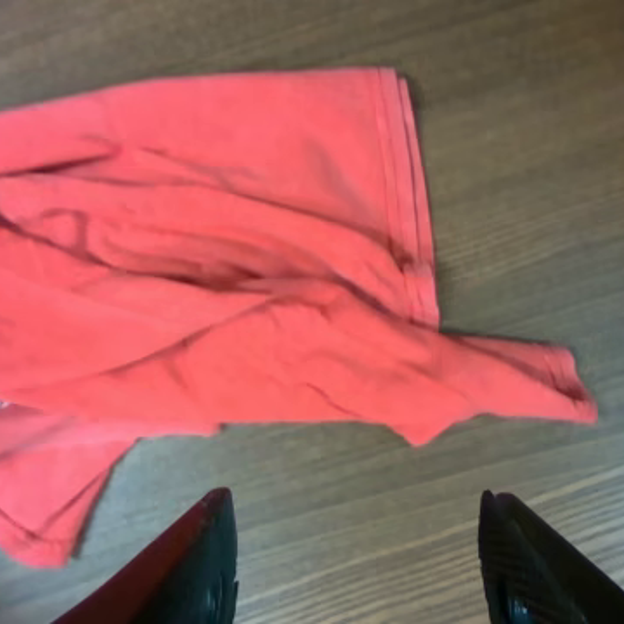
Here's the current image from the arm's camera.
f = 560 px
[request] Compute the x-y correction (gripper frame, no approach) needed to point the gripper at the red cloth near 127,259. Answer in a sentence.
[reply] Aligning the claw with the red cloth near 127,259 in the tool frame takes 137 mm to the left and 33 mm down.
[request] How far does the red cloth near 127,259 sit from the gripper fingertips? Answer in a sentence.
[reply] From the fingertips, the distance to the red cloth near 127,259 comes to 264 mm.
